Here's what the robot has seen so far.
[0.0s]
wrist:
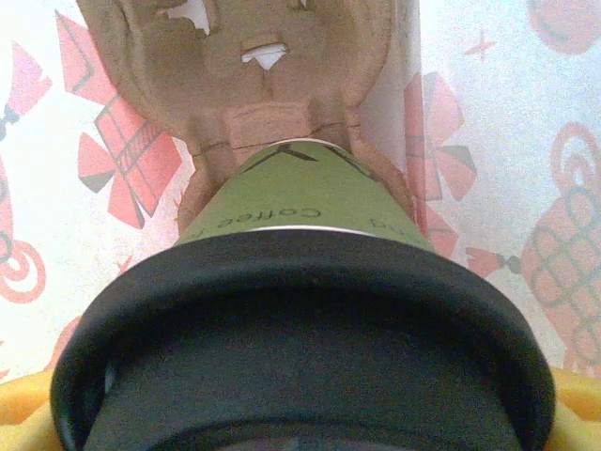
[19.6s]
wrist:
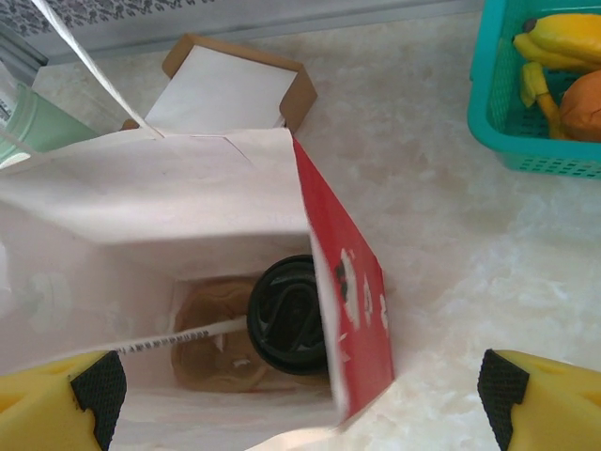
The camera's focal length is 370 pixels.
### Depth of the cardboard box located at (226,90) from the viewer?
About 47.6 cm from the camera.

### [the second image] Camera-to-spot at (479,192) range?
I'd say 36.9 cm.

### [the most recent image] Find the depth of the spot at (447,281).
The depth is 35.5 cm.

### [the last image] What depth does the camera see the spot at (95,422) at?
The spot at (95,422) sits about 8.2 cm away.

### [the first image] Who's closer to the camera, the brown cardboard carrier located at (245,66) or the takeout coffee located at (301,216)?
It looks like the takeout coffee is nearer.

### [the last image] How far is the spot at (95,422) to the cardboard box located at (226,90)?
About 45.6 cm apart.

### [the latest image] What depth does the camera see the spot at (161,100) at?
The spot at (161,100) sits about 51.3 cm away.

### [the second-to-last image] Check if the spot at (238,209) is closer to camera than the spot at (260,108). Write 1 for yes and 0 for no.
1

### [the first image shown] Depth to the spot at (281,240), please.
Looks like 5.8 cm.

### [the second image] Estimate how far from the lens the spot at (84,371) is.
Estimated at 7.8 cm.

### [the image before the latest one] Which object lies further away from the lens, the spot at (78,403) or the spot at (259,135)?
The spot at (259,135) lies farther out.

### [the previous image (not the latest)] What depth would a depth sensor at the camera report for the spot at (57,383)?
Maybe 6.3 cm.

